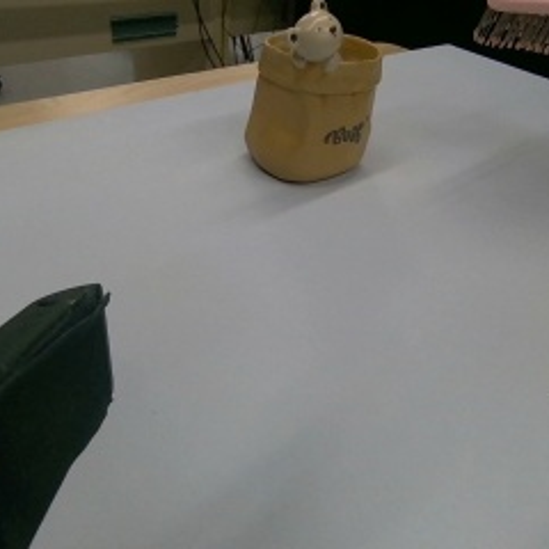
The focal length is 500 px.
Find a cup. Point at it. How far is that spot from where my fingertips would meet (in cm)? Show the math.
Where the fingertips would meet: pixel (324, 307), depth ≈ 11.4 cm
Cup: pixel (316, 108), depth ≈ 29.6 cm
Forward = object depth - fingertip depth = 29.6 - 11.4 = 18.2 cm
Right of the fingertips ≈ 1.1 cm
Down from the fingertips ≈ -10.6 cm
Distance = √(forward² + right² + down²) = √(18.2² + 1.1² + (-10.6)²) = 21.1 cm
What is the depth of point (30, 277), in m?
0.235
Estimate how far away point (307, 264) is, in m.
0.265
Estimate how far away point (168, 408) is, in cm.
18.7
